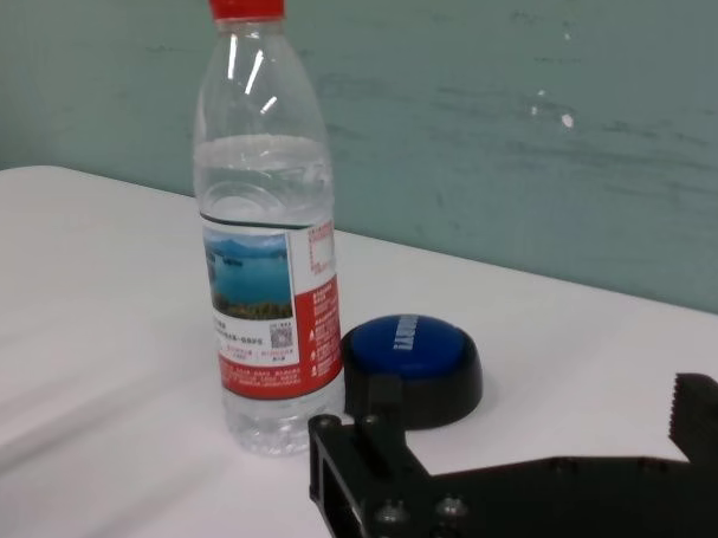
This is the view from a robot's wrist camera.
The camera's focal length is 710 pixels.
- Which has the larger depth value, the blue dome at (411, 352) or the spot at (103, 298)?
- The spot at (103, 298)
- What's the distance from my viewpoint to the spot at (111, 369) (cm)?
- About 45.0cm
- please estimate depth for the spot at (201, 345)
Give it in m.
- About 0.477m
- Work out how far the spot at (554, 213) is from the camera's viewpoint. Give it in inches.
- About 21.9in
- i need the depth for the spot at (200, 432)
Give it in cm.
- About 38.4cm
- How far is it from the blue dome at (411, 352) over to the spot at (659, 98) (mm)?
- About 258mm
